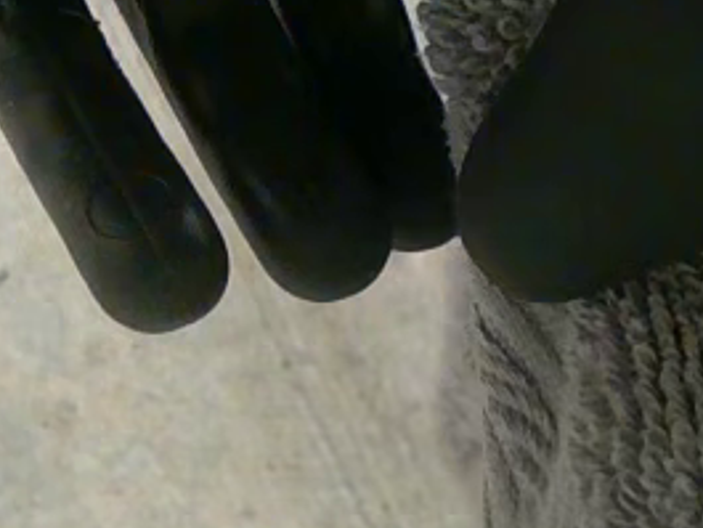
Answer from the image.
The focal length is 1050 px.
Camera distance of pixel (221,378)? Round it. 24 inches
Give me the depth of pixel (102,484). Round it. 23 inches
Pixel (401,332) — depth? Round it. 25 inches
